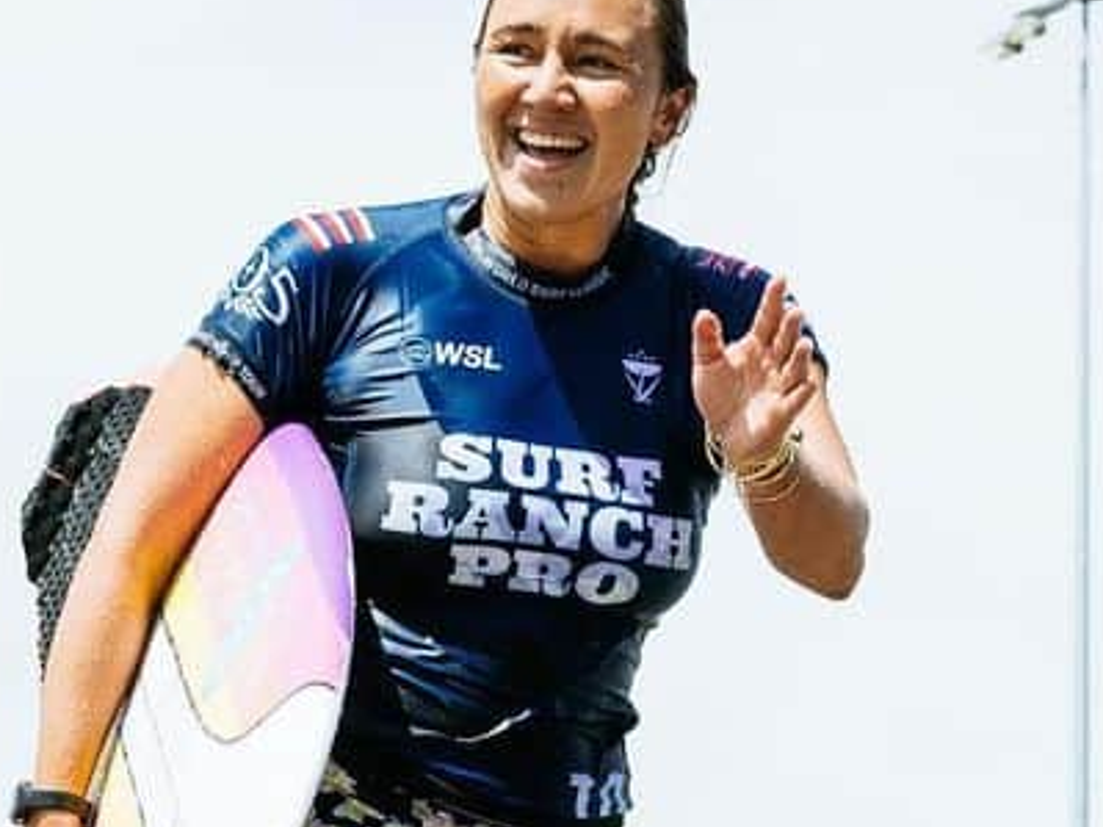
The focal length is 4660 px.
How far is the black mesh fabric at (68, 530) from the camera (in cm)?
530.9
